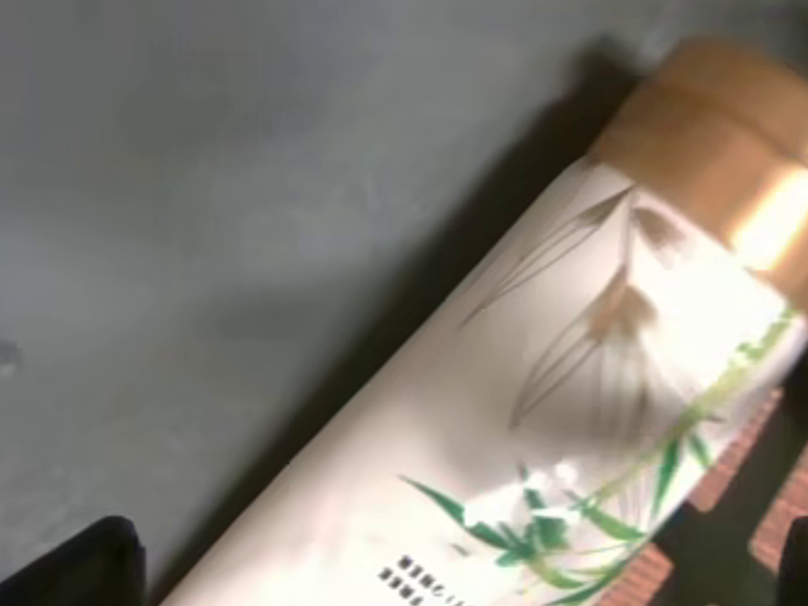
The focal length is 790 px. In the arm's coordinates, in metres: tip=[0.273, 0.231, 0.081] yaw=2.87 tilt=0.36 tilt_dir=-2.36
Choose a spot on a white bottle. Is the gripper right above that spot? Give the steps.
White bottle: pixel (393, 587)
Spot straight below the gripper: (378, 386)
Error right in the picture: about -0.001 m
Error up in the picture: about -0.025 m
Picture right, in the arm's axes = (cos(yaw), sin(yaw)) = (cos(2.87), sin(2.87)) = (-0.963, 0.268)
Picture up, in the arm's axes = (-sin(yaw), cos(yaw)) = (-0.268, -0.963)
Move = error right * picture right + error up * picture up = -0.001 * (-0.963, 0.268) + (-0.025) * (-0.268, -0.963) = (0.008, 0.024) m
New position = tip + move = (0.273, 0.231) + (0.008, 0.024) = (0.281, 0.255) m
Length of the move = sqrt(0.008^2 + 0.024^2) = 0.025 m
Lined up (within 0.02 m)? 0.025 >= 0.02, so no
